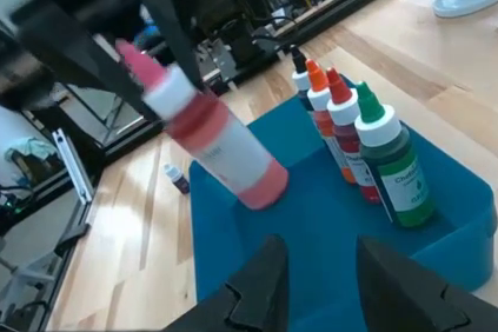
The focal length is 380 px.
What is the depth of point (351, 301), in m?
0.204
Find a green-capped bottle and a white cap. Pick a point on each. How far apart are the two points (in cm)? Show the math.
Green-capped bottle: at (387, 153), depth ≈ 24.7 cm
White cap: at (377, 133), depth ≈ 24.2 cm
Difference across the image ≈ 1.5 cm
Depth difference = 24.7 - 24.2 = 0.5 cm
Straight-line distance = √(difference across the image² + depth difference²) = √(1.5² + 0.5²) = 1.6 cm
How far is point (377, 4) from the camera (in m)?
0.676
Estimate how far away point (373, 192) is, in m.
0.319
